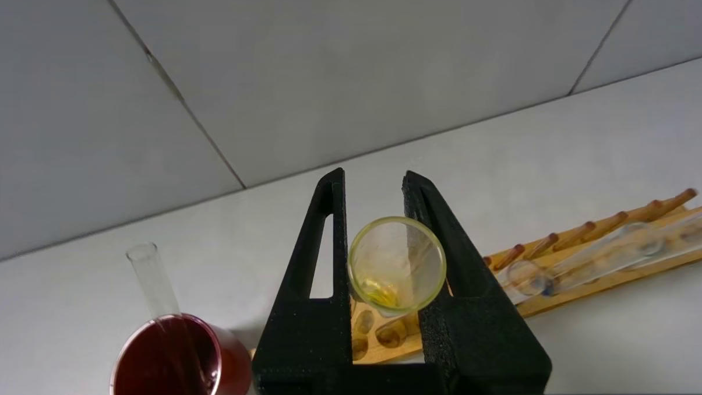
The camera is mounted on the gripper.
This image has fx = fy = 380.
Q: Tell me how far into the scene the spot at pixel 691,49 sits, measured from the camera. Measure in centimetres.
A: 43.2
Q: Given the spot at pixel 91,121 and the spot at pixel 238,246, return the one closer to the camera.
A: spot at pixel 91,121
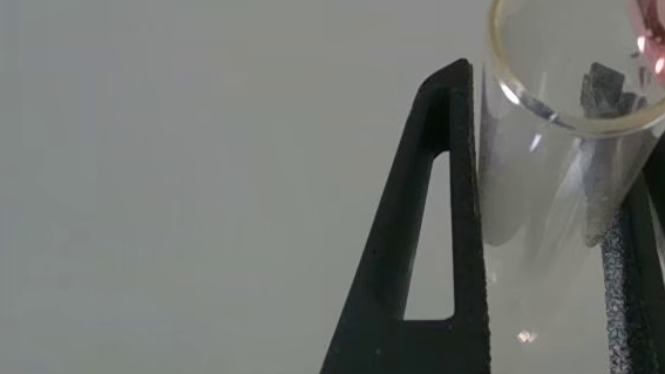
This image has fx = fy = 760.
Q: Tell me how far into the scene the spot at pixel 219,101 sits, measured from the camera. Measure in centimetres.
A: 43.1
Q: Given the spot at pixel 51,335 and the spot at pixel 87,38, return the one closer to the camera.
A: spot at pixel 87,38
